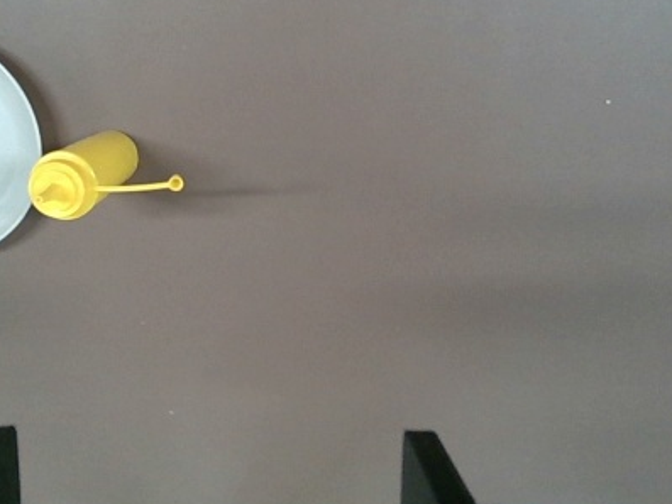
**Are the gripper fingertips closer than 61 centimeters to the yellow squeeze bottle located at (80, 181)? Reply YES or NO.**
YES

